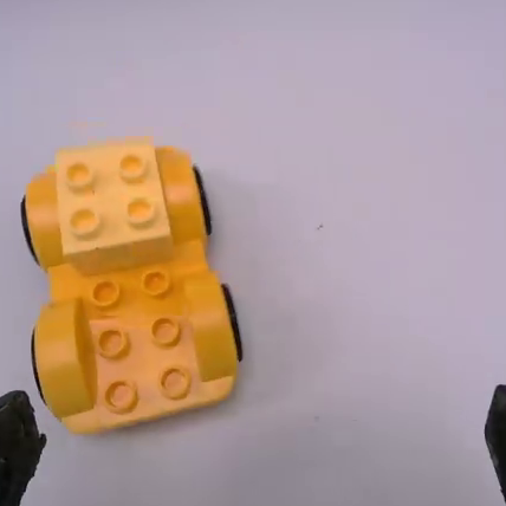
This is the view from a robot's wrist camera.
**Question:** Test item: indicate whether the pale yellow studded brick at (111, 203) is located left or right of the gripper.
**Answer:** Looks like left.

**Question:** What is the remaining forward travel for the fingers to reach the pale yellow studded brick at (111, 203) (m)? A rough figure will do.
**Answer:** Around 0.06 m forward.

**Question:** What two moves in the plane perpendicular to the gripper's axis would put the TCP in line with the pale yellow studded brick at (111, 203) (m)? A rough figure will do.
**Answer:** It's 0.05 m left and 0.02 m up in the gripper's frame.

